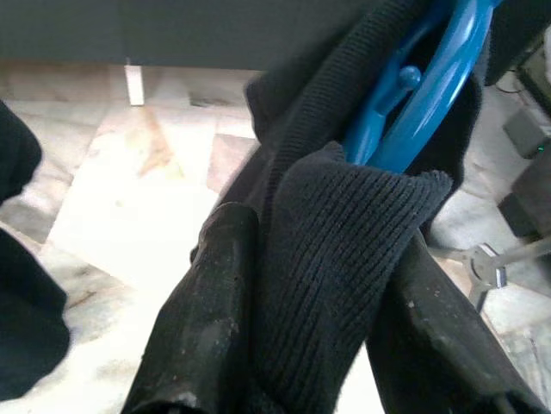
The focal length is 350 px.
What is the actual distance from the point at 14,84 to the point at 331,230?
114.4 centimetres

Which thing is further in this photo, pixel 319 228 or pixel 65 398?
pixel 65 398

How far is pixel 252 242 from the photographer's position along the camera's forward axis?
0.244ft

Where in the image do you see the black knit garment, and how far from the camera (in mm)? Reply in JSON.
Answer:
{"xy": [336, 260], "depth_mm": 60}

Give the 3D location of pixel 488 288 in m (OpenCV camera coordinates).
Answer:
(0.361, 0.134, 0.584)

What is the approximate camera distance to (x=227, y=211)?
8.7 cm

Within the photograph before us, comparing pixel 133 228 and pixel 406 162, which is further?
pixel 133 228

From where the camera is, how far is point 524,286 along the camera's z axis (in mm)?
982

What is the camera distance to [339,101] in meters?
0.090

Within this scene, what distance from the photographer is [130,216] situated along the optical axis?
80.2 cm

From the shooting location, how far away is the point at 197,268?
2.62 inches

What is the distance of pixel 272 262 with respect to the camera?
0.216 ft

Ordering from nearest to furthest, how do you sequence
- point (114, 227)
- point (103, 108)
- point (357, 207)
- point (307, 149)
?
point (357, 207), point (307, 149), point (114, 227), point (103, 108)

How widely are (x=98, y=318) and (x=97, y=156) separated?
1.331ft

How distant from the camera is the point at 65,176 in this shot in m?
0.813

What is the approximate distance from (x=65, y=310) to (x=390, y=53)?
0.772 m

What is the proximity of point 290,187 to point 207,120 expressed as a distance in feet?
3.246

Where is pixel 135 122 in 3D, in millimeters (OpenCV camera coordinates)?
(-387, -240, 935)
